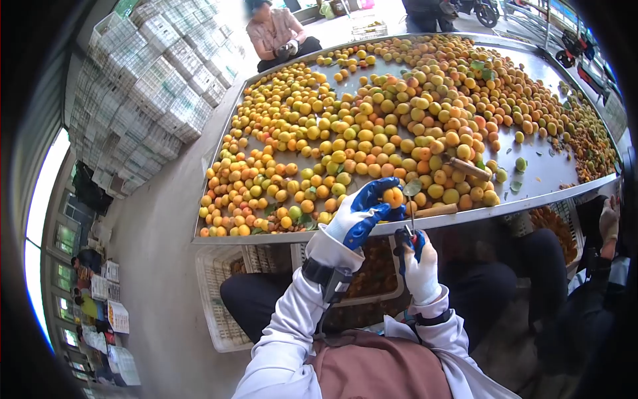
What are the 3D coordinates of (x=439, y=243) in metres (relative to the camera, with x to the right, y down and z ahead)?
(0.431, 0.171, 0.684)

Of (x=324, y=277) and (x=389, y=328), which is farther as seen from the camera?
(x=389, y=328)

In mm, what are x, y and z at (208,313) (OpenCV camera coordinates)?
(-546, 525, 712)

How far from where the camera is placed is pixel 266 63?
1.08 meters

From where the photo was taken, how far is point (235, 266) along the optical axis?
1.05 m

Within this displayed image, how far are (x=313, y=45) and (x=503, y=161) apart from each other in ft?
4.15

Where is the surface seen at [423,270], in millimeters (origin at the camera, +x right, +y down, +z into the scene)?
(162, 119, 299)

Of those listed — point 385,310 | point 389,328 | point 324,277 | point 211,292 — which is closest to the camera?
point 324,277

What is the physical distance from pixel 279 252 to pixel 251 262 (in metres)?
0.23

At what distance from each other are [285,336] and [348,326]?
1.697ft

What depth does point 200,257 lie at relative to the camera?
2.806 ft

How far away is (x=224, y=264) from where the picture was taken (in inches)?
39.19

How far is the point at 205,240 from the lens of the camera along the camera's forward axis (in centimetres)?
62.2

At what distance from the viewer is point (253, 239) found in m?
0.56

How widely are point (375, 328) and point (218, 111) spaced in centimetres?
238.7

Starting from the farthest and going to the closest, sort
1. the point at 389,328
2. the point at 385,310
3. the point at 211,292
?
the point at 211,292
the point at 385,310
the point at 389,328

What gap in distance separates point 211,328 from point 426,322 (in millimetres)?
871

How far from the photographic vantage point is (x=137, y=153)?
1.57 m

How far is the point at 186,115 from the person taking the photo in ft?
5.26

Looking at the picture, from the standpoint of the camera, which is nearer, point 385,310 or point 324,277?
point 324,277

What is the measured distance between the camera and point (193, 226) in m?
0.68

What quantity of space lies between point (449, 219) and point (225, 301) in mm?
592
